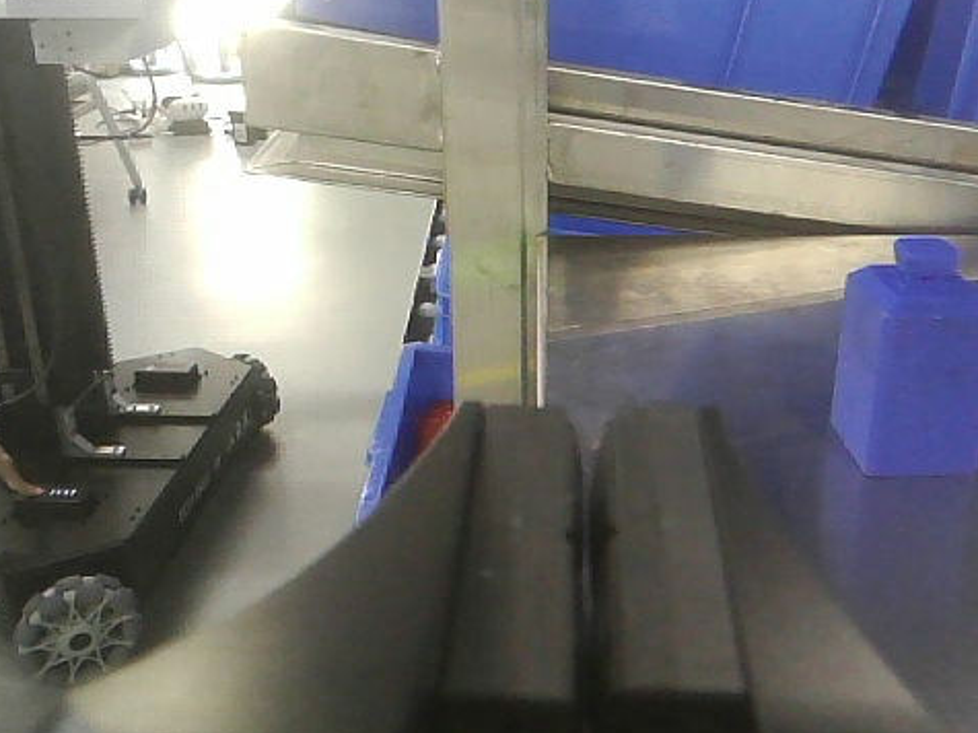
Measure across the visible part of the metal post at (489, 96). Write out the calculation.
True span ≈ 6.1 cm
Edges: (443, 97), (544, 96)
Span in the image = √((544 − 443)² + (97 − 96)²) = 101 px
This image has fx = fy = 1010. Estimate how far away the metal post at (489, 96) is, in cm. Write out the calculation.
Distance from the camera = focal length × true span / span in the image = 1010 × 6.1 / 101 = 61.0 cm
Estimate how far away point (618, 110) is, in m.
0.673
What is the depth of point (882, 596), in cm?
32.9
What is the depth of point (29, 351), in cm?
143.7
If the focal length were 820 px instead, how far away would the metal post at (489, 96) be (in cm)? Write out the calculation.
Distance from the camera = focal length × true span / span in the image = 820 × 6.1 / 101 = 49.5 cm
